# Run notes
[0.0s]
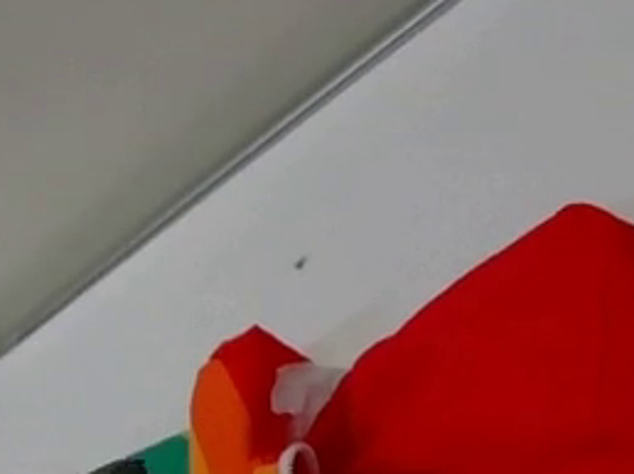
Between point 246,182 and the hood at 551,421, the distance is 44 cm.
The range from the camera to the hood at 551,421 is 42 cm.
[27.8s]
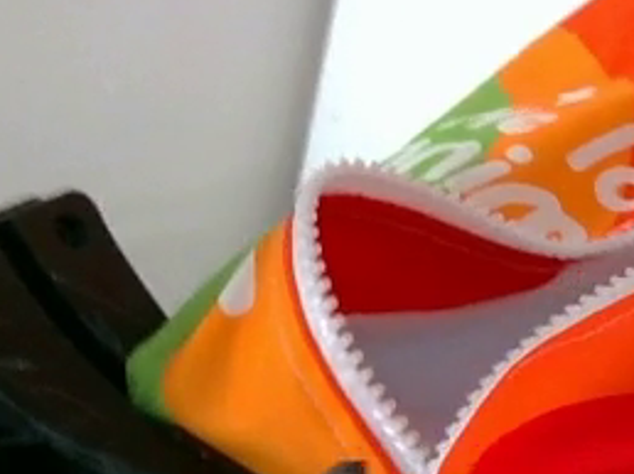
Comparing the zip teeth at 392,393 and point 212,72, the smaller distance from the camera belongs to the zip teeth at 392,393.
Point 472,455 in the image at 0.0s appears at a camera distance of 45 cm.
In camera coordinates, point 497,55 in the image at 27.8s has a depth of 56 cm.
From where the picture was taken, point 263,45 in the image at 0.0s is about 80 cm away.
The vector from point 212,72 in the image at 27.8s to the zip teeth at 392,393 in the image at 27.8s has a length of 66 cm.
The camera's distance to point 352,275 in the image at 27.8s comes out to 19 cm.
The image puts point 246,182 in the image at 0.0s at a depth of 80 cm.
